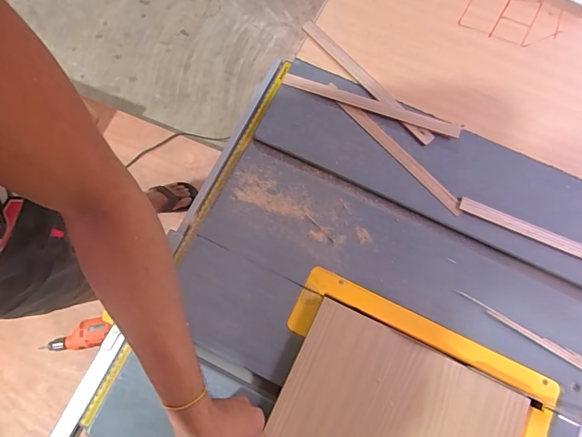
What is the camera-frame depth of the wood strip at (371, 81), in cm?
57.6
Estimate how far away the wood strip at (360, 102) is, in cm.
56.5
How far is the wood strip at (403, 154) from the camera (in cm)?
55.2
